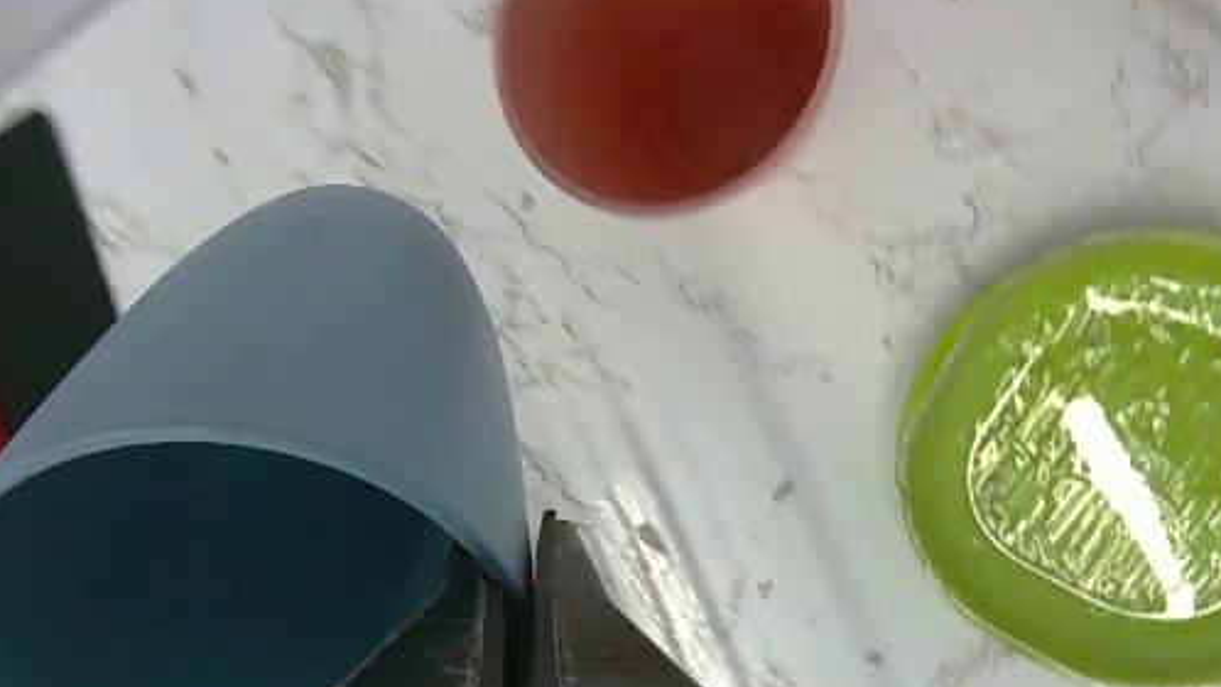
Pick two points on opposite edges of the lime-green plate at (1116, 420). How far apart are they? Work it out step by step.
Real size ~ 14.8 cm
Edge pixels: (1113, 236), (1113, 680)
Size in pixels = 680 - 236 = 444 px
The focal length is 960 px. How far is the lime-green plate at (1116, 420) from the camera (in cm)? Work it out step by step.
Distance from the camera = focal length * real size / size in pixels = 960 * 14.8 / 444 = 32.0 cm
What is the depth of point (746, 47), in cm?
34.4
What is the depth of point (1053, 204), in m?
0.32
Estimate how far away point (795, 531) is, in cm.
36.8
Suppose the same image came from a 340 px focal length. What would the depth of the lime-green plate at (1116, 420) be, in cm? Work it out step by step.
Distance from the camera = focal length * real size / size in pixels = 340 * 14.8 / 444 = 11.3 cm
